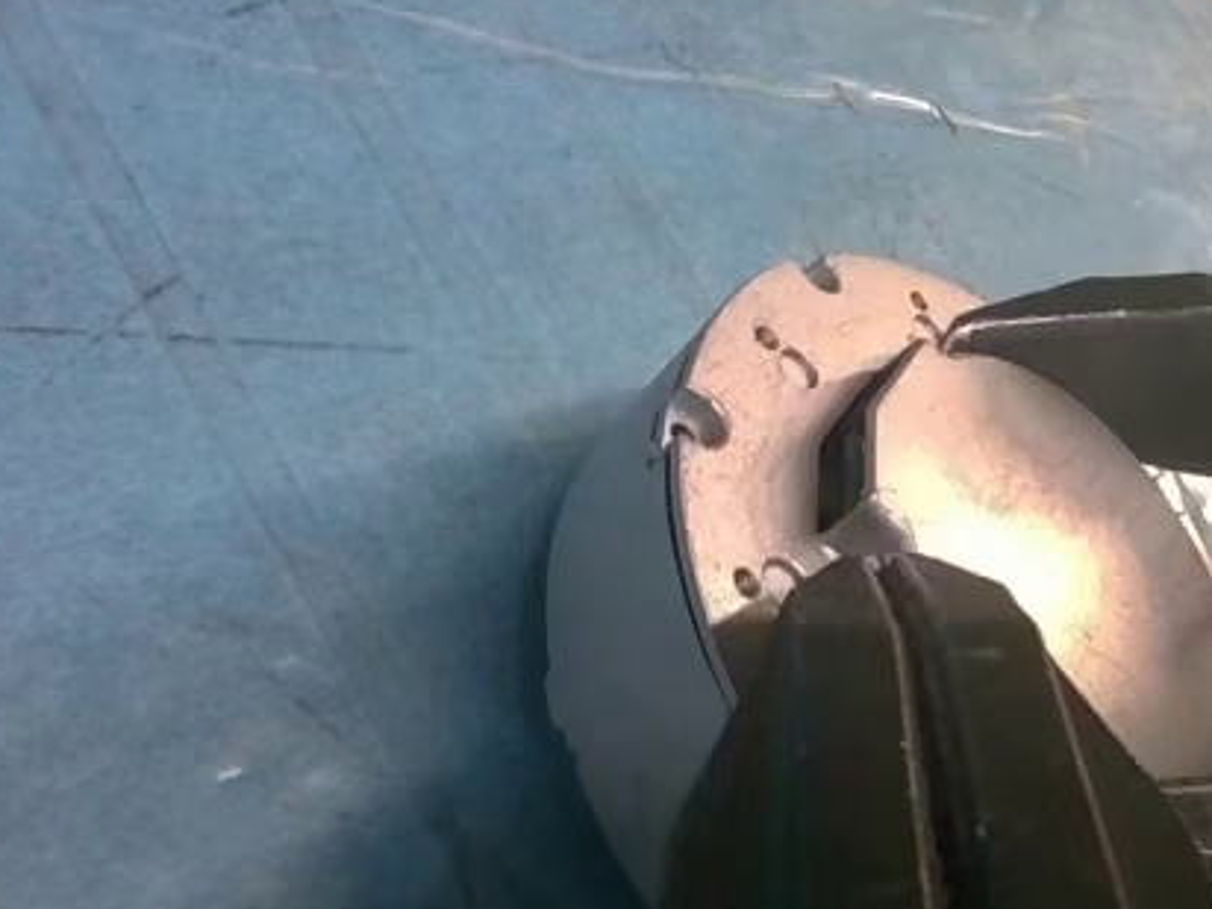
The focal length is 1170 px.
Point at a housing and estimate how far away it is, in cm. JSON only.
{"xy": [966, 516], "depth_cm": 12.0}
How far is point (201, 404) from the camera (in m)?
0.12
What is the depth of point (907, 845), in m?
0.07
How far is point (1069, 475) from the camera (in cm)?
13.3
